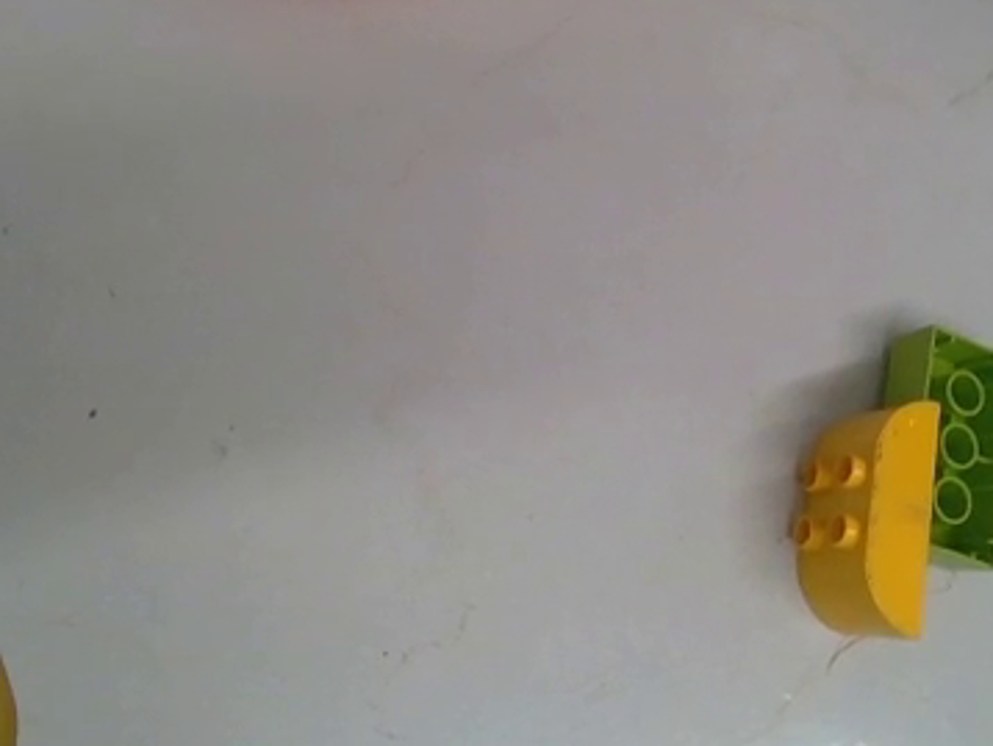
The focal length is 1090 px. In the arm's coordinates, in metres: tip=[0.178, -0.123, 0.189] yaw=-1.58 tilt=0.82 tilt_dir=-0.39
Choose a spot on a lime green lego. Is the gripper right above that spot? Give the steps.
Lime green lego: pixel (936, 364)
Where the gripper would land: (274, 636)
Error right in the picture: about 0.190 m
Error up in the picture: about 0.075 m
Picture right, in the arm's axes = (cos(yaw), sin(yaw)) = (cos(-1.58), sin(-1.58)) = (-0.009, -1.000)
Picture up, in the arm's axes = (-sin(yaw), cos(yaw)) = (1.000, -0.009)
Move = error right * picture right + error up * picture up = 0.190 * (-0.009, -1.000) + 0.075 * (1.000, -0.009) = (0.073, -0.191) m
Goal = tip + move = (0.178, -0.123) + (0.073, -0.191) = (0.251, -0.314) m
Length of the move = sqrt(0.073^2 + (-0.191)^2) = 0.204 m
Lined up (within 0.02 m)? 0.204 >= 0.02, so no
